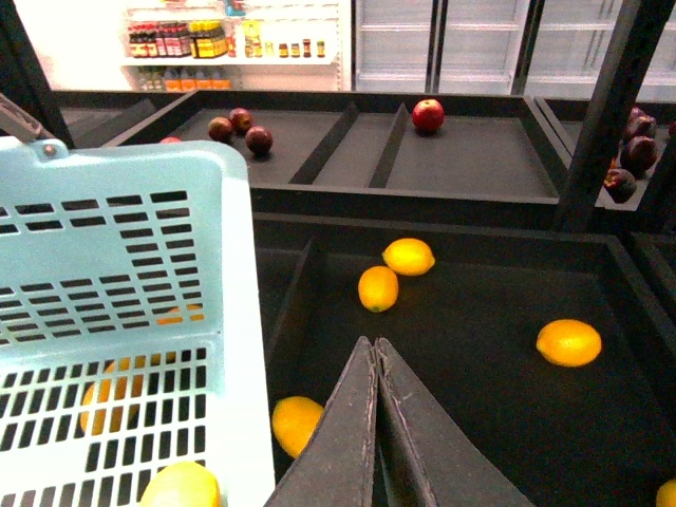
Taking depth into account, the spot at pixel (96, 246) and the spot at pixel (245, 187) are 141 mm apart.
The distance from the camera to the spot at pixel (245, 187) is 270 mm.
The spot at pixel (117, 389) is at a depth of 371 mm.
Of the pair the spot at pixel (96, 246) and the spot at pixel (583, 443), the one farther out is the spot at pixel (583, 443).
From the camera, the spot at pixel (116, 370) is more distant than the spot at pixel (141, 162) by 94 mm.
From the viewpoint of this photo, the spot at pixel (377, 409) is 85 mm away.
